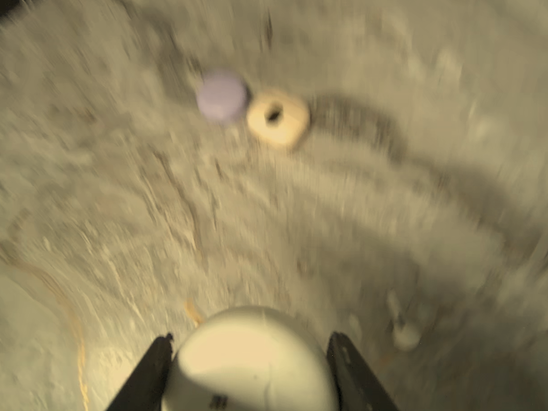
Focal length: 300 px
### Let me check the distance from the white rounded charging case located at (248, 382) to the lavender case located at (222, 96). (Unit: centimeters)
24.4

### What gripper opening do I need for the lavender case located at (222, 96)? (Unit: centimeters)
5.2

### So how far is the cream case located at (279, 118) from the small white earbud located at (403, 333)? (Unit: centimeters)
18.2

